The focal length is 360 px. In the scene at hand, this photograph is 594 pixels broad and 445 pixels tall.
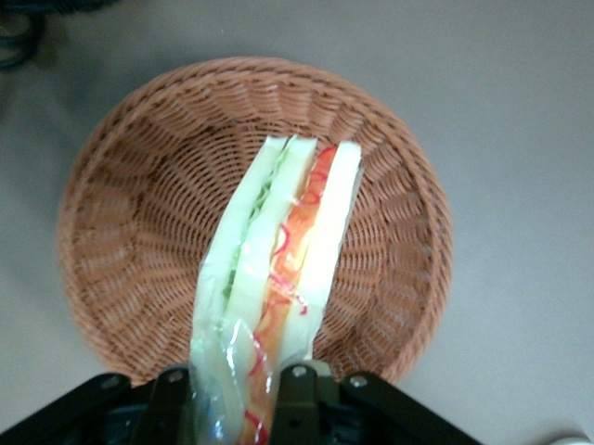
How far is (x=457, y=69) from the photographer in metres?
0.29

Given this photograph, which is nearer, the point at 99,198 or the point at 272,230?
the point at 272,230

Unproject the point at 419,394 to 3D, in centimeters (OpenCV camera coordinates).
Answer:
(12.0, 16.6, 35.6)

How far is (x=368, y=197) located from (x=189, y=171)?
14.9 cm

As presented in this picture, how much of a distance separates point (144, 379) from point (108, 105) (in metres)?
0.23

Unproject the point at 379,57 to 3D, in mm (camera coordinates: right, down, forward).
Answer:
(64, -138, 290)

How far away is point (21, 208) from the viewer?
0.32m

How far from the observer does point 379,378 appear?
104 mm

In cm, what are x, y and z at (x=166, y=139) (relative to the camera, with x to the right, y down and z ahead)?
(-10.3, -6.8, 27.7)

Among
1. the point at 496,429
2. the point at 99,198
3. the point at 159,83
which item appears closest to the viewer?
the point at 159,83

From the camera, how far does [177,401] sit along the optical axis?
0.09 metres

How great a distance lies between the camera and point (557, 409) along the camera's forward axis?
0.36 meters

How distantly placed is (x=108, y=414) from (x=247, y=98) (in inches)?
8.60

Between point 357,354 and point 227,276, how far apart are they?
22.2 cm

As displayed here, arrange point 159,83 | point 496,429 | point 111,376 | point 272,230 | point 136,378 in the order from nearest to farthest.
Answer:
point 111,376
point 272,230
point 159,83
point 136,378
point 496,429

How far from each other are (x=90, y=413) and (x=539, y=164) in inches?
13.92

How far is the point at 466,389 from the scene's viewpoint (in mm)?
355

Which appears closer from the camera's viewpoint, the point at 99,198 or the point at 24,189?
the point at 99,198

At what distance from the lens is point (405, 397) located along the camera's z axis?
0.10m

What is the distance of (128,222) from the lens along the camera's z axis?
0.30 meters

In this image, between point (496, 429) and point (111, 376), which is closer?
point (111, 376)

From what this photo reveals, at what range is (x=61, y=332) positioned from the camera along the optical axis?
1.121 ft

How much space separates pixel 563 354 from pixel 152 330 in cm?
38.8
